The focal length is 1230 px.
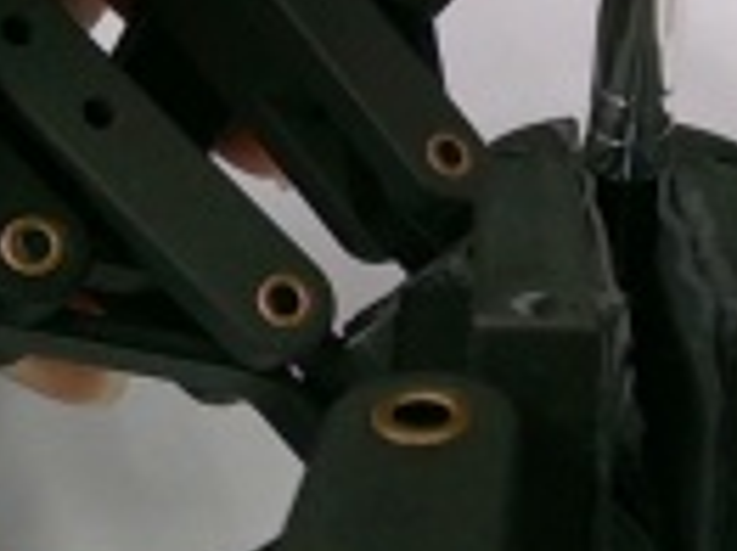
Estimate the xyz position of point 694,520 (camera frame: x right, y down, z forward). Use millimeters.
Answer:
(21, 16, 79)

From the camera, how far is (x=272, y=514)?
0.808 ft

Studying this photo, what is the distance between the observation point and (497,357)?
0.251 ft

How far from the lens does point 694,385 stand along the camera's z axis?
79 mm

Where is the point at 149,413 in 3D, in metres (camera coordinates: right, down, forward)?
(-0.045, 0.028, 0.270)

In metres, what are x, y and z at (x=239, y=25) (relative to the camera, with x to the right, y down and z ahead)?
(-0.016, -0.031, 0.151)

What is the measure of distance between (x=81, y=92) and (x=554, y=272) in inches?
2.88

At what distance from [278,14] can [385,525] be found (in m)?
0.094

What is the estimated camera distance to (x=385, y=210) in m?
0.155

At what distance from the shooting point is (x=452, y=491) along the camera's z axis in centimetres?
6.4

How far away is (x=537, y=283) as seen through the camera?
0.080 meters

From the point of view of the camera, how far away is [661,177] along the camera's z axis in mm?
98

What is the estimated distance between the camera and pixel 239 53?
0.509ft

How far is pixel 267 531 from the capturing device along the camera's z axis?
244mm
